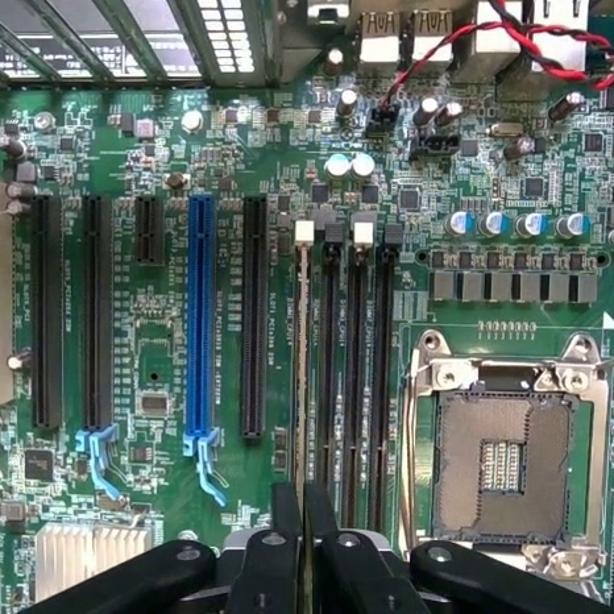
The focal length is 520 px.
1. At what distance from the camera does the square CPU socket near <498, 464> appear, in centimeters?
19.9 cm
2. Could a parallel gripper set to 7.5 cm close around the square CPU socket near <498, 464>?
Yes
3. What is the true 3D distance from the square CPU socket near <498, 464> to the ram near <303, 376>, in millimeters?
83 mm
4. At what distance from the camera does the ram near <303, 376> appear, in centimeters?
20.1 cm
